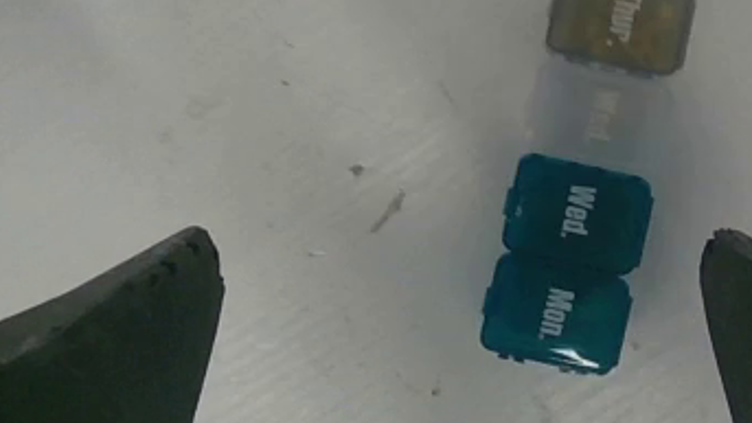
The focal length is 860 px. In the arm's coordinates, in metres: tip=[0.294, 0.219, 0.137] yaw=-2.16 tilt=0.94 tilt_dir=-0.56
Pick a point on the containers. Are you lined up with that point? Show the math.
Containers: at (579, 174)
Where the gripper would land, going straight down: (477, 224)
Gap right in the picture ≈ 0.029 m
Gap up in the picture ≈ 0.016 m
Picture right, in the arm's axes = (cos(yaw), sin(yaw)) = (cos(-2.16), sin(-2.16)) = (-0.556, -0.831)
Picture up, in the arm's axes = (-sin(yaw), cos(yaw)) = (0.831, -0.556)
Move = gap right × picture right + gap up × picture up = 0.029 × (-0.556, -0.831) + 0.016 × (0.831, -0.556) = (-0.003, -0.033) m
Goal = tip + move = (0.294, 0.219) + (-0.003, -0.033) = (0.291, 0.186) m
Length of the move = √((-0.003)² + (-0.033)²) = 0.033 m
Lined up (within 0.02 m)? 0.033 ≥ 0.02, so no
